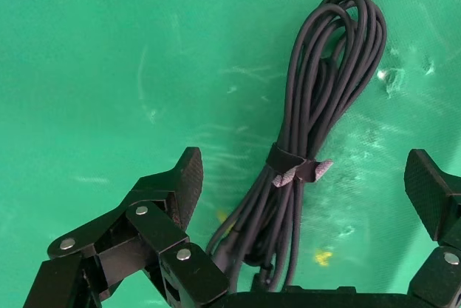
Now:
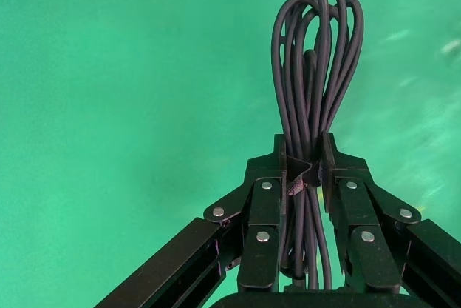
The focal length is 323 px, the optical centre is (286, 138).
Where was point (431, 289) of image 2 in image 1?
on the gripper
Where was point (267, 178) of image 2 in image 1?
on the gripper
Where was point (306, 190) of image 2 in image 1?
on the gripper
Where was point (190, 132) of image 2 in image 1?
out of view
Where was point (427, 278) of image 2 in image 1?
on the gripper
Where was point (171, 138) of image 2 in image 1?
out of view
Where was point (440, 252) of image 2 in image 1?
on the gripper
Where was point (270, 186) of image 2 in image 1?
on the gripper
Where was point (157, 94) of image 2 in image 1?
out of view
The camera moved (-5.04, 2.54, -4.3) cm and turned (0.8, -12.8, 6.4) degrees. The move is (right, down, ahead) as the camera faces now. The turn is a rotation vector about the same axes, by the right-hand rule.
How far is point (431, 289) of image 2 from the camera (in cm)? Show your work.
In image 1: it moves with the camera, so can't triangulate
Estimated depth ≈ 9.6 cm
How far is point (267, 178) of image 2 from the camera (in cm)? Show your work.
In image 1: it moves with the camera, so can't triangulate
Estimated depth ≈ 13.0 cm
